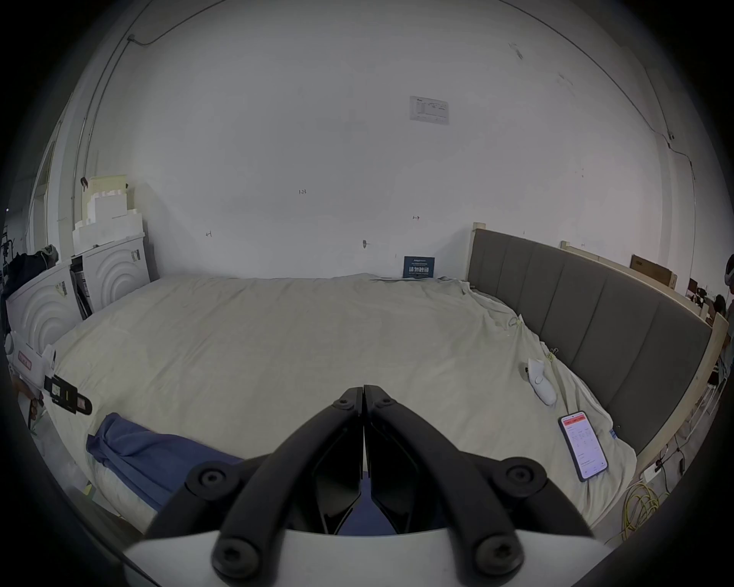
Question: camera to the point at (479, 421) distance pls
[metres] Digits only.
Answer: 0.336

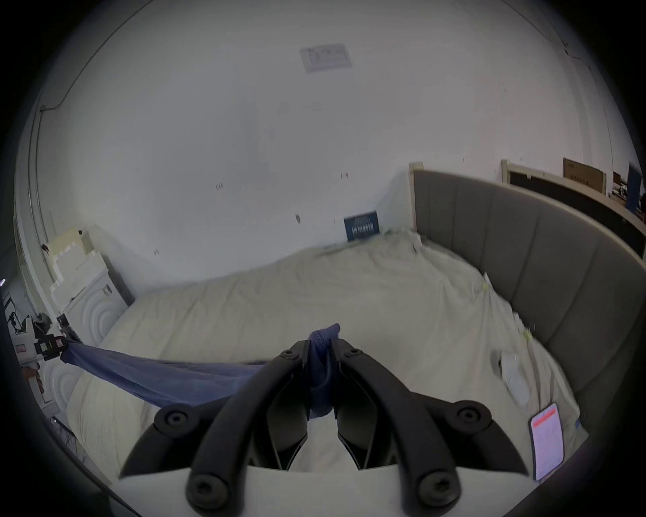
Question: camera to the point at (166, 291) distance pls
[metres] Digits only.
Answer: 0.986

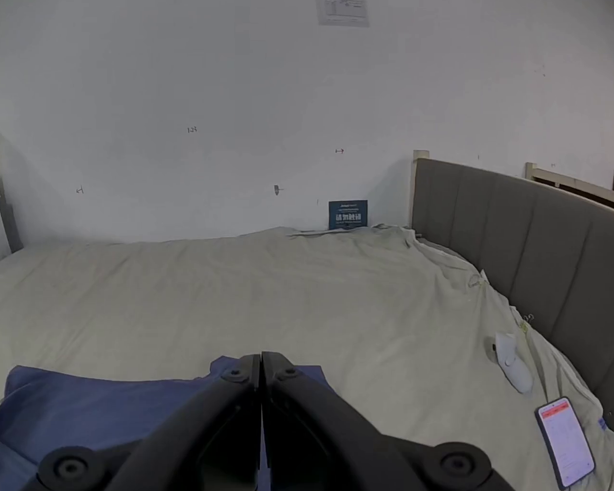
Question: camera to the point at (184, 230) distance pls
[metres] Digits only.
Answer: 1.135

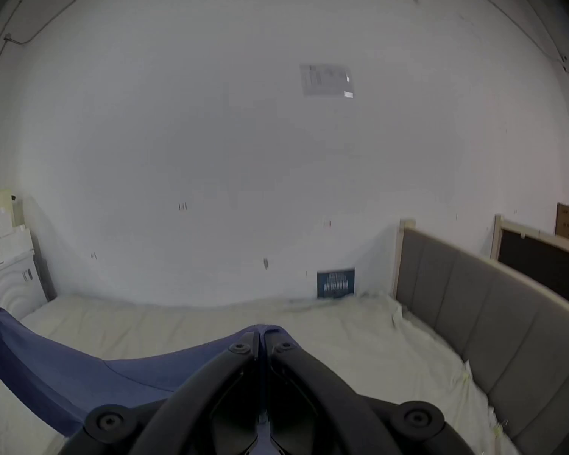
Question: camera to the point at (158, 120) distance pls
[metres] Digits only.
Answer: 0.774

